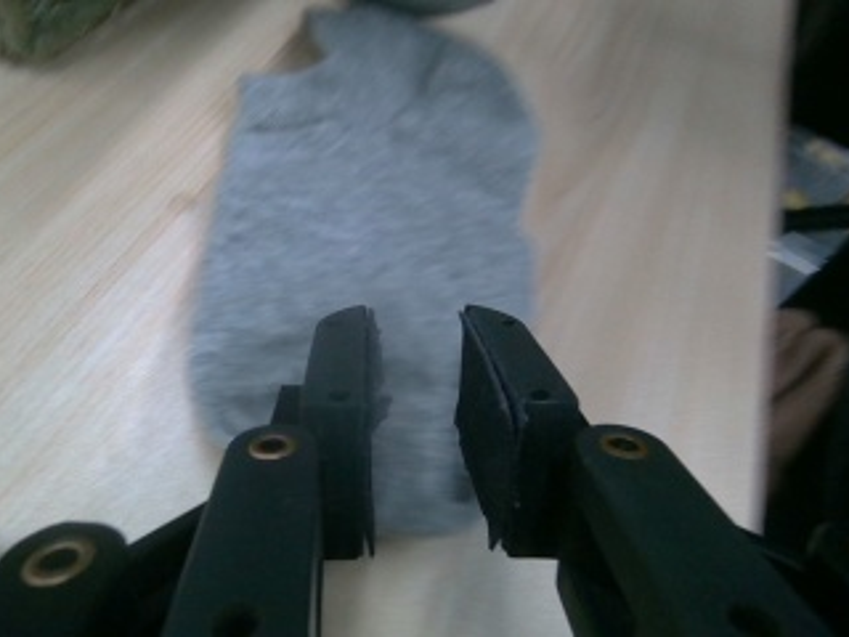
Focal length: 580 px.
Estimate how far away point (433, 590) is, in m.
0.106
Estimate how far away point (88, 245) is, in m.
0.123
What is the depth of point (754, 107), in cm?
21.1
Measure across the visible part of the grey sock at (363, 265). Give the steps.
Actual size ≈ 7.4 cm
Opposite edges: (212, 233), (529, 302)
Apparent size = √((529 − 212)² + (302 − 233)²) = 324 px
